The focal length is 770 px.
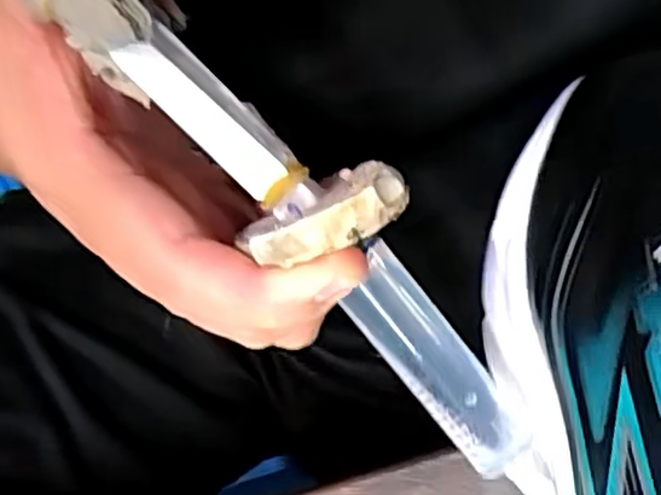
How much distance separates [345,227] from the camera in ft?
0.487

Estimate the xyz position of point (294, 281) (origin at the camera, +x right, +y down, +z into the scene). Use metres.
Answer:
(-0.007, 0.007, 0.154)

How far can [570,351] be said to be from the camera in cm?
18.6

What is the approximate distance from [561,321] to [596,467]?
4.2 centimetres

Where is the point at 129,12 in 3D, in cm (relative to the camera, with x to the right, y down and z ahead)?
(-3.8, -4.5, 15.6)

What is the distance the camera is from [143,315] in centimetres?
40.7

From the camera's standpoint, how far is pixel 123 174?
17.4 centimetres

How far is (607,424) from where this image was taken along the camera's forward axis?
0.165 m

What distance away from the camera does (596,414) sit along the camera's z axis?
0.169m

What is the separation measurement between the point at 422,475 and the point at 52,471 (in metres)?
0.186

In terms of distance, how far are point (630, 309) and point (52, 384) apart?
283 millimetres

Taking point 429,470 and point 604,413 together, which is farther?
point 429,470

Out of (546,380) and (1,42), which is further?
(546,380)

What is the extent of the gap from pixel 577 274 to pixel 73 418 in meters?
0.263

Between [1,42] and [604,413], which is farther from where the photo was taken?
[1,42]

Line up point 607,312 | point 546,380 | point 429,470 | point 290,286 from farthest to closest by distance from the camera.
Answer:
point 429,470 > point 546,380 > point 607,312 > point 290,286

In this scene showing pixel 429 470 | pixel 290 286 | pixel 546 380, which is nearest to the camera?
pixel 290 286

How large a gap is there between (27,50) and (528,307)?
143mm

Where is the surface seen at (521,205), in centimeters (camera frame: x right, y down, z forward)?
(5.8, -1.2, 23.0)

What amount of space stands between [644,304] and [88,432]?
283mm

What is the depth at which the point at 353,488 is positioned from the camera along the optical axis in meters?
0.261

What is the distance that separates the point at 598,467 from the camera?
0.164 meters

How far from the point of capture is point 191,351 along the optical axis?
1.352 feet
